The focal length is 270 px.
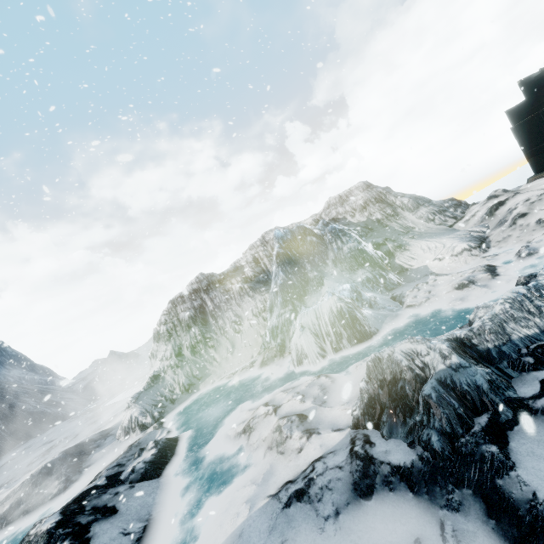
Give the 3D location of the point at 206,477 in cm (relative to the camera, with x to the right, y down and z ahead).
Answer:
(-149, 471, 624)

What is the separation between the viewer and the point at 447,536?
2.74 meters

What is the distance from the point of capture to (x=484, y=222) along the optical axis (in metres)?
12.2

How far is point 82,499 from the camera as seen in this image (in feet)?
20.3

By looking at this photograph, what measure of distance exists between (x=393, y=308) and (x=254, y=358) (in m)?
6.37

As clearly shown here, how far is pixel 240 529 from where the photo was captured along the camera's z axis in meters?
4.07

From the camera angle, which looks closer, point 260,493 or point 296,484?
point 296,484

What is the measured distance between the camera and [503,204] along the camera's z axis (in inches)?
467

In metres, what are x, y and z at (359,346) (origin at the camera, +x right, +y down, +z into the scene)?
(2.63, 2.22, 8.12)

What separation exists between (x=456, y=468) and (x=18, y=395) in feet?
119

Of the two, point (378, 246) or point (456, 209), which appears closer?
point (378, 246)

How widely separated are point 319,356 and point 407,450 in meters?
4.97

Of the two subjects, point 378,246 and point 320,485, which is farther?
point 378,246

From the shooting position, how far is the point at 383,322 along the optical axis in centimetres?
859

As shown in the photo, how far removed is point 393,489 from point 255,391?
21.0ft

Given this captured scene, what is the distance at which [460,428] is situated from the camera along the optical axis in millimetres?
3254

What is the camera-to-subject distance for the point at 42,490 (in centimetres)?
960

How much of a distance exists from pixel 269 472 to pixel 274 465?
0.14m

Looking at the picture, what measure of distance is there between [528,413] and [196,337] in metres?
13.9

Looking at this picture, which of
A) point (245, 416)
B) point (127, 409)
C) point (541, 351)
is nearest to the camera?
point (541, 351)

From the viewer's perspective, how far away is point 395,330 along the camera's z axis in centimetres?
820

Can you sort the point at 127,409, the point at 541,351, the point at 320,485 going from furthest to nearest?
the point at 127,409, the point at 320,485, the point at 541,351

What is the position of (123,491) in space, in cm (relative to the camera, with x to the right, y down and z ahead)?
(-344, 509, 630)
